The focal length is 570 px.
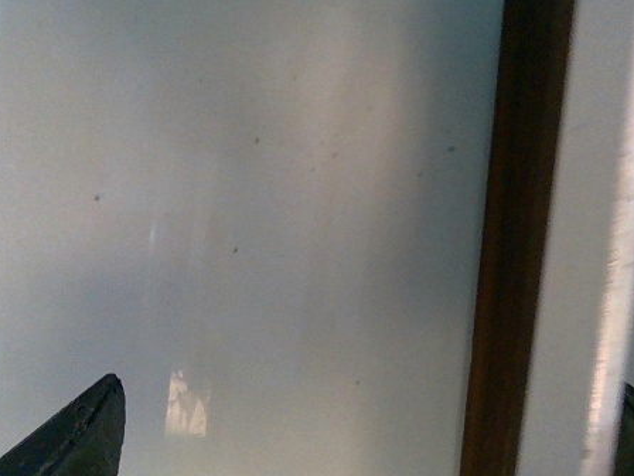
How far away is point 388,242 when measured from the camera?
0.289m

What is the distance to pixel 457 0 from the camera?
12.29 inches

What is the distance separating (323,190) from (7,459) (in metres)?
0.207

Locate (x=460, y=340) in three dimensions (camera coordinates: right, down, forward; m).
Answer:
(0.080, 0.057, 0.312)

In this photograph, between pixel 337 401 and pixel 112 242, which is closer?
pixel 112 242

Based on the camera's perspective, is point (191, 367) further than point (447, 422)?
No

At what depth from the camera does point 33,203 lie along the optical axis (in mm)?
208

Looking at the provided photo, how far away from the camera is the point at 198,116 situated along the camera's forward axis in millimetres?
240

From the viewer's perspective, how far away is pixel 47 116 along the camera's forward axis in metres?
0.211

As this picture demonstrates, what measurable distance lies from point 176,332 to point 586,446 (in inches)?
7.00

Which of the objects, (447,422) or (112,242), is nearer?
(112,242)

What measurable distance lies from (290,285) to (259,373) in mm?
42

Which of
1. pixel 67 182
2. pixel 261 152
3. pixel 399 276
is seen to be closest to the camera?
pixel 67 182

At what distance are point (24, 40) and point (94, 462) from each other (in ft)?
0.583

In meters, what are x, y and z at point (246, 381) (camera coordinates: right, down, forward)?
(-0.031, 0.064, 0.249)

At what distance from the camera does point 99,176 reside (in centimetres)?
22.0

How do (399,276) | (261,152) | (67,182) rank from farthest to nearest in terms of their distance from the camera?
1. (399,276)
2. (261,152)
3. (67,182)

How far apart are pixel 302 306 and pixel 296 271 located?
1.7 centimetres

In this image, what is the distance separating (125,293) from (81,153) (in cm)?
5.7

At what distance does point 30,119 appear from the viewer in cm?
20.8

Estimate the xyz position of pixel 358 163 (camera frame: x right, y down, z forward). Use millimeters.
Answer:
(20, -36, 280)

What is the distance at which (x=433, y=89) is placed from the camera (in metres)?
0.304

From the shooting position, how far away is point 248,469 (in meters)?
0.249
